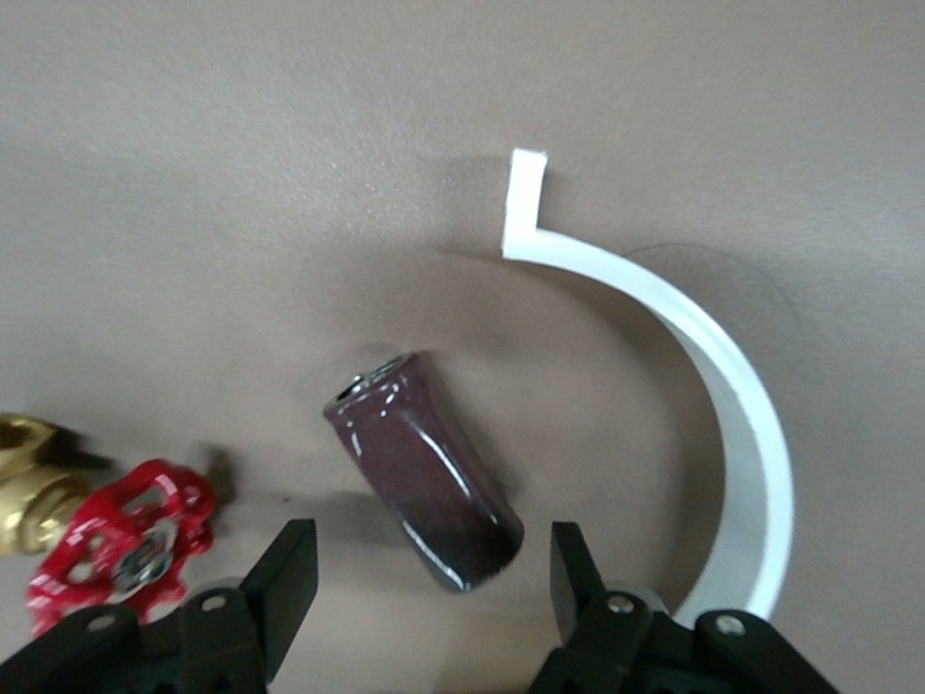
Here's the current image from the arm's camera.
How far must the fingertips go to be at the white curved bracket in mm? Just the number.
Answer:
96
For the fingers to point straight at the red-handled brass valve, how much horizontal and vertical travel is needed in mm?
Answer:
left: 75 and up: 23
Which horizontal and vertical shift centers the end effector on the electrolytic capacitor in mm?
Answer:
left: 0 and up: 33
